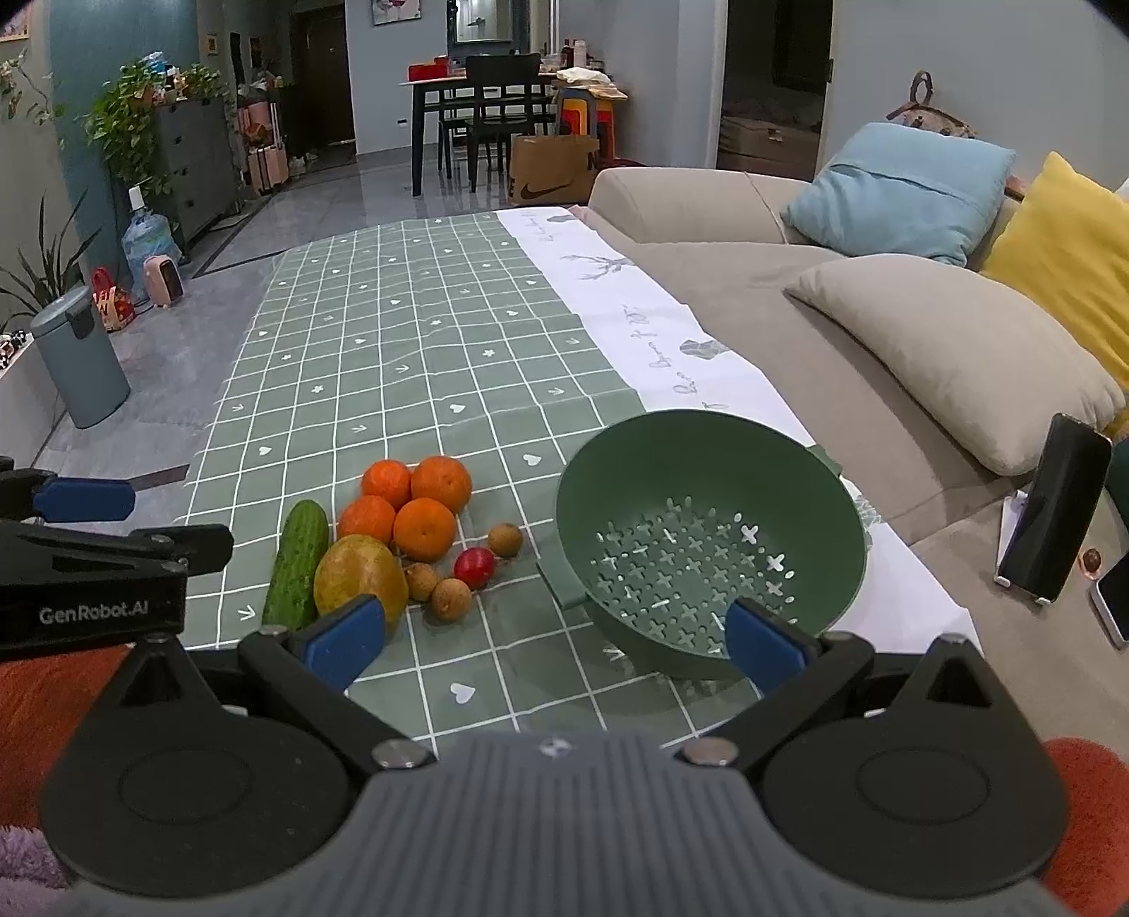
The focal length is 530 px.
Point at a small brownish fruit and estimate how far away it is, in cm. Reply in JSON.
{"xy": [452, 599], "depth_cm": 32.9}
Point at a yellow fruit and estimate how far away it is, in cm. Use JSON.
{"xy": [358, 565], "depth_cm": 29.8}
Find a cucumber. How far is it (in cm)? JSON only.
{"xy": [303, 542], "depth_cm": 34.4}
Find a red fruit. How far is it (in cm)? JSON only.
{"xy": [476, 561], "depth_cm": 35.2}
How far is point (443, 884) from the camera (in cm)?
3.6
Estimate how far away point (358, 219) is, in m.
2.518
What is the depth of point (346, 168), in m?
3.835
